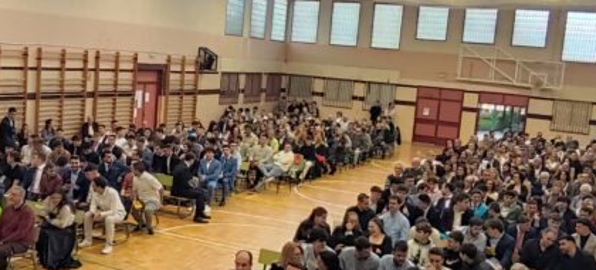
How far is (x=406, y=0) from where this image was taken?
23971mm

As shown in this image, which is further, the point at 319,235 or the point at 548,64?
the point at 548,64

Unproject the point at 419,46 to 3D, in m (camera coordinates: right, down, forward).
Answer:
(4.81, -3.53, 29.76)

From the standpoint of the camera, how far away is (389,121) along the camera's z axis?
2673 cm

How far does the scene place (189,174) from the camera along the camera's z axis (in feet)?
44.4

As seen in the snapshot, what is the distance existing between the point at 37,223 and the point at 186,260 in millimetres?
2207

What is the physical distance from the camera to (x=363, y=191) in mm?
18118

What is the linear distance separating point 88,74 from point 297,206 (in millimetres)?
7472

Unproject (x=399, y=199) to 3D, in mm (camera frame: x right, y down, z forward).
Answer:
(1463, 939, 10702)

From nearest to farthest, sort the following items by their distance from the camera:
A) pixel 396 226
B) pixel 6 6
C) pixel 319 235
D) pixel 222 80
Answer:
pixel 319 235, pixel 396 226, pixel 6 6, pixel 222 80

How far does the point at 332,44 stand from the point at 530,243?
21.9m

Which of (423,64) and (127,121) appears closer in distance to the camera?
(127,121)

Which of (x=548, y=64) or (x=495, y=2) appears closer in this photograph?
(x=495, y=2)

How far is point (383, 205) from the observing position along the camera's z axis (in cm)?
1181

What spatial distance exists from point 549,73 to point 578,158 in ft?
32.9

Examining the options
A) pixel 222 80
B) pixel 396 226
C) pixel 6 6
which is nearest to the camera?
pixel 396 226

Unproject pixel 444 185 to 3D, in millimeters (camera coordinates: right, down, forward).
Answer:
(2668, 924, 13538)

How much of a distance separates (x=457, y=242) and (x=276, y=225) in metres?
5.65

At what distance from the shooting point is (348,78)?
30.7 meters

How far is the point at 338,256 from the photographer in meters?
8.02

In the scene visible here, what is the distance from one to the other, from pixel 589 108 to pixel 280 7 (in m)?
12.6

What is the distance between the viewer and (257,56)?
29180mm

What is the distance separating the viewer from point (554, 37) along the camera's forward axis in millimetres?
27759
